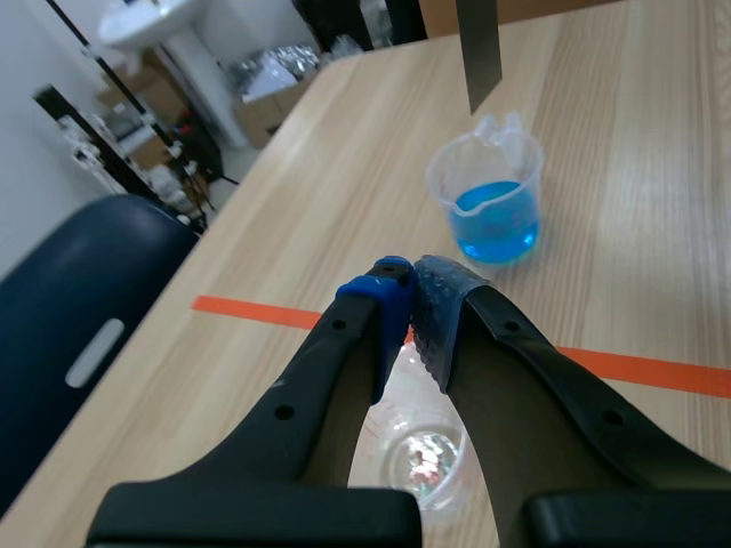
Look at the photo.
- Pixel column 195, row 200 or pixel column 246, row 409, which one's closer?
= pixel column 246, row 409
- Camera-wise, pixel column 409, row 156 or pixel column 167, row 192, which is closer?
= pixel column 409, row 156
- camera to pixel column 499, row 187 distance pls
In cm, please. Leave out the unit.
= 41.5
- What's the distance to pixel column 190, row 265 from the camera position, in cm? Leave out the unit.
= 57.4
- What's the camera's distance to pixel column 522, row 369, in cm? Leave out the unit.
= 7.8
